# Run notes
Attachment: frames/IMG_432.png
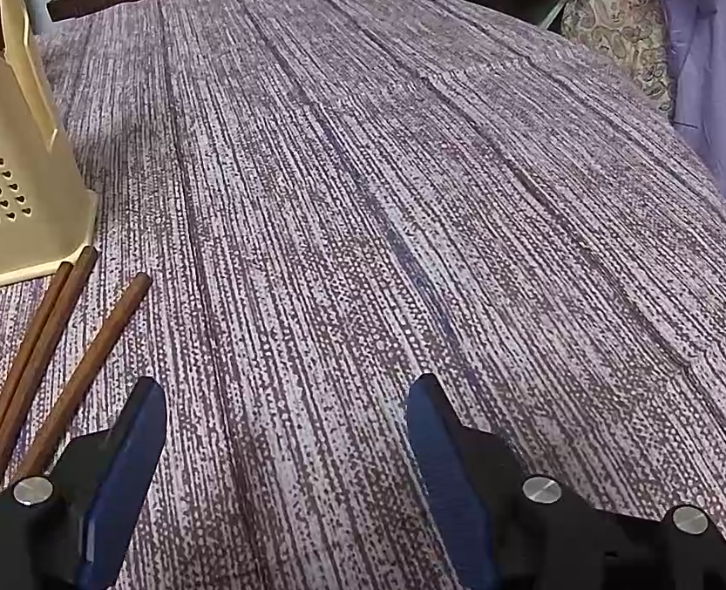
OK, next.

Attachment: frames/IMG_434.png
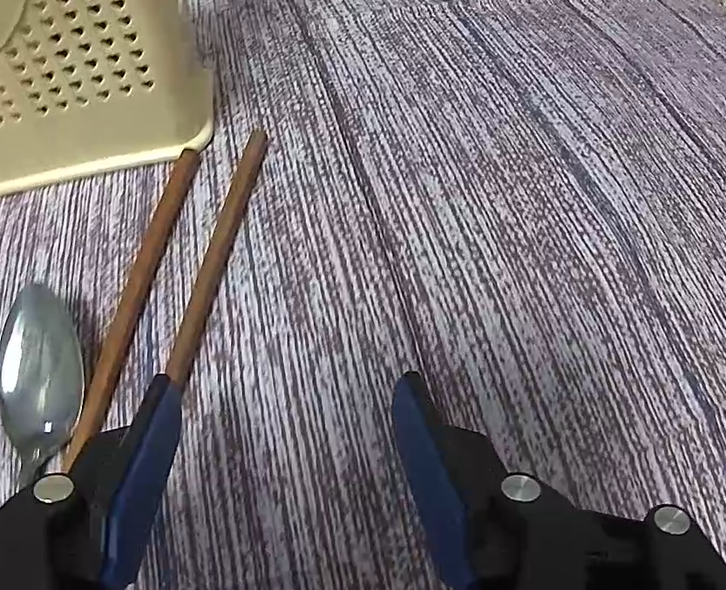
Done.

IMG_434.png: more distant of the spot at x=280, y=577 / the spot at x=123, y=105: spot at x=123, y=105
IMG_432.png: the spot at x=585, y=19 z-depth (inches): 22.6
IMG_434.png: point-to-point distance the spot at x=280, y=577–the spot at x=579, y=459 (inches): 3.4
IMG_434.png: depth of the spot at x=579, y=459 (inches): 5.5
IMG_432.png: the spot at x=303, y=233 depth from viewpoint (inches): 9.3
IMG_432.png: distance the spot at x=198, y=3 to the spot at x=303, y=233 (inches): 15.8
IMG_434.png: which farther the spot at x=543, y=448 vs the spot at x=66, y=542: spot at x=543, y=448
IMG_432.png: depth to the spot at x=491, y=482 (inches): 3.4
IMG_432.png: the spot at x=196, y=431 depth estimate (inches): 6.8
